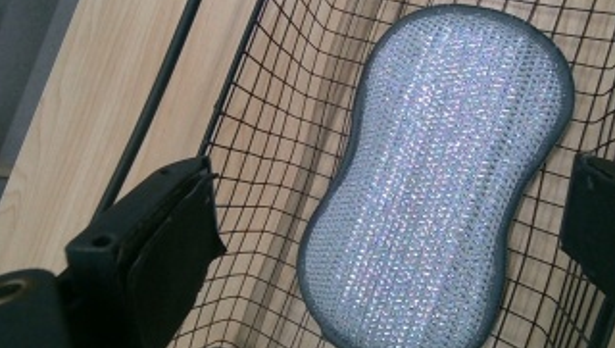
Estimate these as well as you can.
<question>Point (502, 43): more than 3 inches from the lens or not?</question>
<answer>yes</answer>
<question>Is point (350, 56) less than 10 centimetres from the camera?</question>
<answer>no</answer>
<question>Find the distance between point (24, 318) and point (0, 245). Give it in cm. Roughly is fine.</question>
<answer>35 centimetres</answer>
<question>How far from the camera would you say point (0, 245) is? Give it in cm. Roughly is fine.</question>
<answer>35 centimetres</answer>
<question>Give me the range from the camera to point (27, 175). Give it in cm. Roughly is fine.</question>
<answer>34 centimetres</answer>
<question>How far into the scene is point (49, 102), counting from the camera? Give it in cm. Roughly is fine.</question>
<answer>34 centimetres</answer>
